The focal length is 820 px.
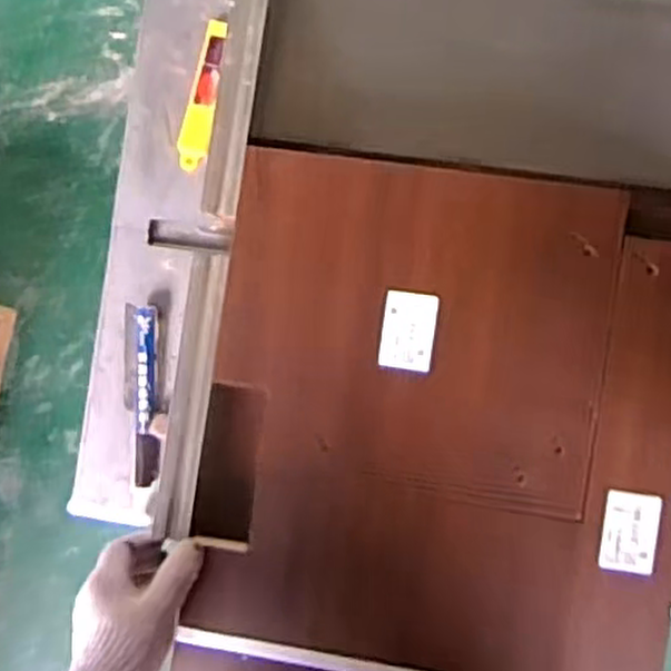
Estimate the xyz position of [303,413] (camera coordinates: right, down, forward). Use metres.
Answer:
(-0.027, 0.064, 0.671)

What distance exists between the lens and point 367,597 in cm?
65.2

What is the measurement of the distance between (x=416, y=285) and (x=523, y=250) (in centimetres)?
8.8

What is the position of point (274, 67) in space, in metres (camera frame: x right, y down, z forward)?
(-0.057, -0.250, 0.768)

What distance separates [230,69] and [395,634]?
1.608 ft

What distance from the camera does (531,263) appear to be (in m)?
0.651

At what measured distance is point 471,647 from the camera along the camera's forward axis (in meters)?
0.635

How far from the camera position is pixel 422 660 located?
2.104ft

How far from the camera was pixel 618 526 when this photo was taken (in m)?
0.638

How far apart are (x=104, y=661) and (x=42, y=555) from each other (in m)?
1.060

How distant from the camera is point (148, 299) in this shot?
0.765 meters

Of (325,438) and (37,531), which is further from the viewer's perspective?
(37,531)

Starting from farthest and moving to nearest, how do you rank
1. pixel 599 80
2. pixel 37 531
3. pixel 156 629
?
pixel 37 531
pixel 599 80
pixel 156 629

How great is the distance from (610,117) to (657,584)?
15.56 inches

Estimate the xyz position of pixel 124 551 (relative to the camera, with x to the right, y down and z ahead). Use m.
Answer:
(-0.176, 0.180, 0.674)

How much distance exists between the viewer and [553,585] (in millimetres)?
633

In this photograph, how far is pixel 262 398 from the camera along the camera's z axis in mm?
679

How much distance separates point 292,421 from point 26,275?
1014 mm

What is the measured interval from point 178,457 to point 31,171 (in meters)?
1.038

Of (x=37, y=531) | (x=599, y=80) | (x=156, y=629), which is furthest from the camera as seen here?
(x=37, y=531)

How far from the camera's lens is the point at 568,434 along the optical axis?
0.646 metres

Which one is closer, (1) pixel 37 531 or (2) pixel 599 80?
(2) pixel 599 80

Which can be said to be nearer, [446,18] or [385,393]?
[385,393]
